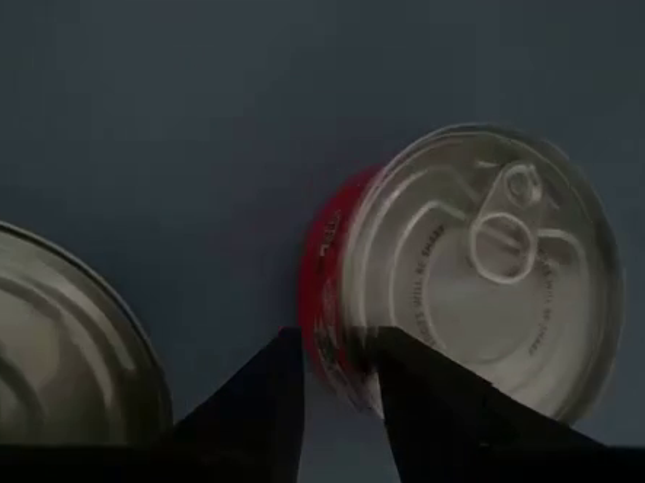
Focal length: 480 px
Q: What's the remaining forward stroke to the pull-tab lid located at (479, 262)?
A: 0.4 inches
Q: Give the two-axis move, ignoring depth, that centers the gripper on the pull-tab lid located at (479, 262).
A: 1.3 inches right, then 0.6 inches up
